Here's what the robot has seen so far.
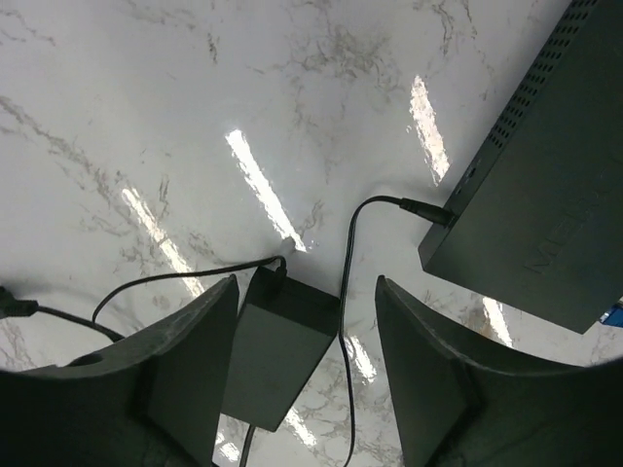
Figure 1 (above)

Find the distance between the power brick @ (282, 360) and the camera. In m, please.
approx. 0.23 m

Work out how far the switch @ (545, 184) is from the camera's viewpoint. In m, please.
approx. 0.17 m

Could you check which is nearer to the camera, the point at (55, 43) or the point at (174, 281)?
the point at (55, 43)

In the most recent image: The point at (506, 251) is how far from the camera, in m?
approx. 0.19 m

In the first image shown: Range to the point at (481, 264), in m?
approx. 0.20 m

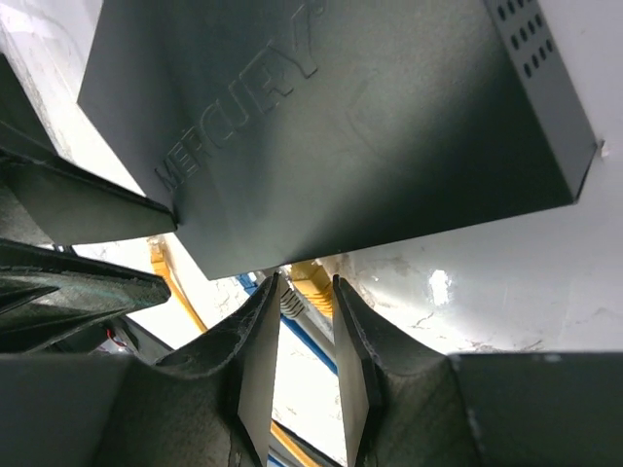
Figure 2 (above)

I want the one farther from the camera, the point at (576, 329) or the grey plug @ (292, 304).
the grey plug @ (292, 304)

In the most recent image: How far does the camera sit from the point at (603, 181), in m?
approx. 0.08 m

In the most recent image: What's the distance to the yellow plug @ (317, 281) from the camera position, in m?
approx. 0.15 m

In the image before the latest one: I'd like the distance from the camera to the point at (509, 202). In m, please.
approx. 0.18 m

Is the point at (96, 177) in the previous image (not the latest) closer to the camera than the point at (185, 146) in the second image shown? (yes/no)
no

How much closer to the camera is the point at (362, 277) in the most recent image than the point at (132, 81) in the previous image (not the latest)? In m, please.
0.04 m

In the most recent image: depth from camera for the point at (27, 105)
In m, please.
approx. 0.27 m

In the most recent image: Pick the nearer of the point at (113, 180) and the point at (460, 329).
the point at (460, 329)

